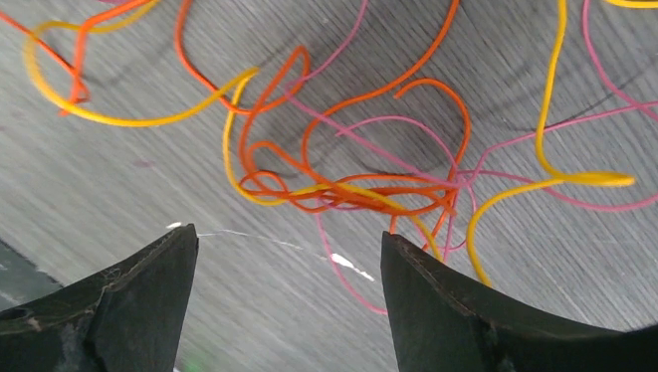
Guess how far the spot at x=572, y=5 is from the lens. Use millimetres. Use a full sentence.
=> The range from the camera to the spot at x=572, y=5 is 143 millimetres.
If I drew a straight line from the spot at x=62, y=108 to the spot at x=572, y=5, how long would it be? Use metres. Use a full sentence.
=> In the real scene, the spot at x=62, y=108 and the spot at x=572, y=5 are separated by 0.201 metres, point to point.
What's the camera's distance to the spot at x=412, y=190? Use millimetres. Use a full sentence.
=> The camera is separated from the spot at x=412, y=190 by 184 millimetres.
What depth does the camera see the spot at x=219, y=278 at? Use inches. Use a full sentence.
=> Looking through the camera, the spot at x=219, y=278 is about 8.9 inches away.
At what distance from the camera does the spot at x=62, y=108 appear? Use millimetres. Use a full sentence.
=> The camera sees the spot at x=62, y=108 at a depth of 182 millimetres.
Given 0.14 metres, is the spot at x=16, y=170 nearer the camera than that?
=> no
